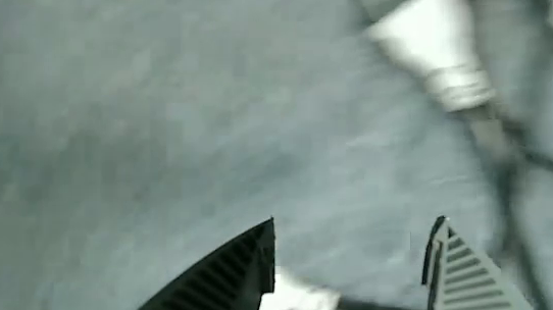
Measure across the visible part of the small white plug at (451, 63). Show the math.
True size ≈ 4.0 cm
Endpoints: (405, 1), (481, 103)
Size in the image = √((481 − 405)² + (103 − 1)²) = 127 px
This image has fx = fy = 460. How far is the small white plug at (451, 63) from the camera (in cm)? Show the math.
Depth = focal length × true size / size in the image = 460 × 4.0 / 127 = 14.5 cm
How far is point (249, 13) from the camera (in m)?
0.154
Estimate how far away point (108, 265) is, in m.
0.186
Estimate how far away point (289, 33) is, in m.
0.154
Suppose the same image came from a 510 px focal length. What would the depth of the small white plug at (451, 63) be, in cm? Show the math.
Depth = focal length × true size / size in the image = 510 × 4.0 / 127 = 16.1 cm
